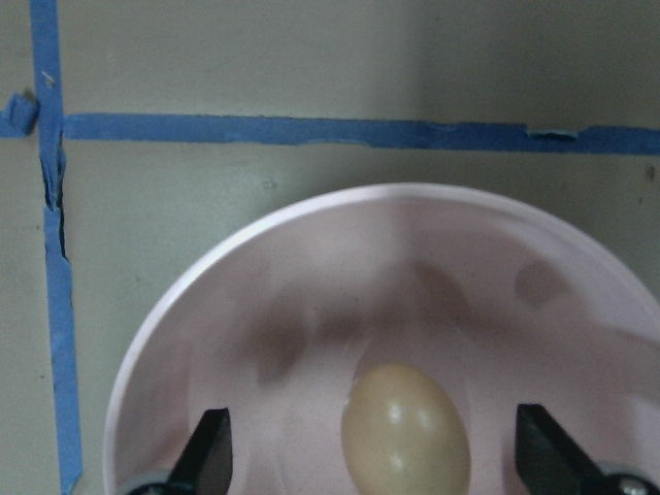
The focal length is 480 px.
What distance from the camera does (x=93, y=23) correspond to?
0.553ft

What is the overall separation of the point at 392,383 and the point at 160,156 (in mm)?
117

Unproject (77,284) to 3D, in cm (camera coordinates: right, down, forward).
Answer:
(-9.9, 1.5, 18.4)

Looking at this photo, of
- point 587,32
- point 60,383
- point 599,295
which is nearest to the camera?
point 599,295

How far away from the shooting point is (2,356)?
0.19 metres

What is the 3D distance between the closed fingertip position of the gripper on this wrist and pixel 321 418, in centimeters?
3.2

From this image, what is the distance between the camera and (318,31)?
16.8 centimetres

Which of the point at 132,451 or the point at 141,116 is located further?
the point at 141,116

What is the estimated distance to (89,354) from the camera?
189 millimetres

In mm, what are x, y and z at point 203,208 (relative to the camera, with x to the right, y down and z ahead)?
(-49, -14, 179)

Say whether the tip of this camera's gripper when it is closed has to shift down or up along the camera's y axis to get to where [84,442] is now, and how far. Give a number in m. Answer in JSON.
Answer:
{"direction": "down", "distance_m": 0.022}

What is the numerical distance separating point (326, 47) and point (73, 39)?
90mm

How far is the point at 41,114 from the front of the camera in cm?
17.4

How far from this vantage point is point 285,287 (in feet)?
0.55

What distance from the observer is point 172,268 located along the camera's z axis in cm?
18.3

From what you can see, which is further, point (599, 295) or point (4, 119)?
point (4, 119)

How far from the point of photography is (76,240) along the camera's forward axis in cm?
18.2

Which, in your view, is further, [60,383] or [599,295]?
[60,383]

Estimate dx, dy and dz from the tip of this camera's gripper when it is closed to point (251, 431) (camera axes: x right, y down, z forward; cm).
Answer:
(-4.3, 1.1, 1.7)

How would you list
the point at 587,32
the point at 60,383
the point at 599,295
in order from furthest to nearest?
1. the point at 60,383
2. the point at 587,32
3. the point at 599,295

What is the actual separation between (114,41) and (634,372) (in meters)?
0.20

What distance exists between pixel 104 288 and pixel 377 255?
0.11 metres

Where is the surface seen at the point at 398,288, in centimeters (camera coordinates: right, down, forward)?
(2.3, 1.5, 17.5)

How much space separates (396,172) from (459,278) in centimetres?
4.5

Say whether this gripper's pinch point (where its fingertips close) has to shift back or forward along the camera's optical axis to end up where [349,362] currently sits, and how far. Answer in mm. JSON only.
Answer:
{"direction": "forward", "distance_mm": 22}

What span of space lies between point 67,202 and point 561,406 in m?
0.19

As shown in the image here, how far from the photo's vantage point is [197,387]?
0.15m
